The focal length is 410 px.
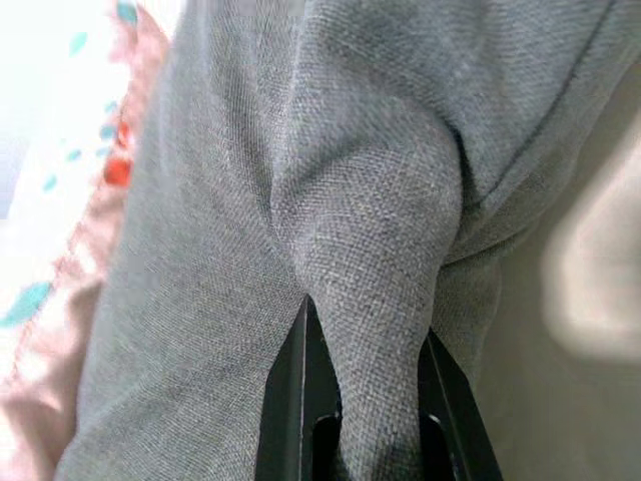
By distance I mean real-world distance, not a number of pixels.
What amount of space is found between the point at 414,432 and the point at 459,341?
0.157ft

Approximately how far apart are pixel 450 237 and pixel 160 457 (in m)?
0.100

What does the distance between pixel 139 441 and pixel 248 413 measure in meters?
0.040

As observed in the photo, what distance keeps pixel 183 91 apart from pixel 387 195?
0.363ft

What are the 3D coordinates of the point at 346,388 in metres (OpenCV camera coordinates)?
(0.004, 0.024, 0.064)

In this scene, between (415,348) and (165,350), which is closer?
(415,348)

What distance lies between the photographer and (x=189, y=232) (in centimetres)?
13.2

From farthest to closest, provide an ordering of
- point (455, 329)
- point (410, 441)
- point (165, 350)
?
point (165, 350)
point (455, 329)
point (410, 441)

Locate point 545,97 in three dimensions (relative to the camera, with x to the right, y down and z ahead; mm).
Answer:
(39, -24, 69)

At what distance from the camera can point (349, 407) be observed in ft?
0.208

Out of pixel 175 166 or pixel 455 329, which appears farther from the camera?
pixel 175 166

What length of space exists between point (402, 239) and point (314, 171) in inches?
0.85

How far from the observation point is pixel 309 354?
6.8 cm

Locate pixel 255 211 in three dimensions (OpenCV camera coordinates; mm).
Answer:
(-18, -7, 114)

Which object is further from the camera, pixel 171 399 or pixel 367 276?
pixel 171 399

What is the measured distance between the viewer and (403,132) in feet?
0.237

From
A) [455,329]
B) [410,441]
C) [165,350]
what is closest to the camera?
[410,441]

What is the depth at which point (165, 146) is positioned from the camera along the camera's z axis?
15.9 cm

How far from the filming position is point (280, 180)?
0.082 meters

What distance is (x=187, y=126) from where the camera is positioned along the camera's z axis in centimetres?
14.3

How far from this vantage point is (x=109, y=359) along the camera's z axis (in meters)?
0.154

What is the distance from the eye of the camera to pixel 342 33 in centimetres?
7.4

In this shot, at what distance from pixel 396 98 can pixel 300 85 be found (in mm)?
18
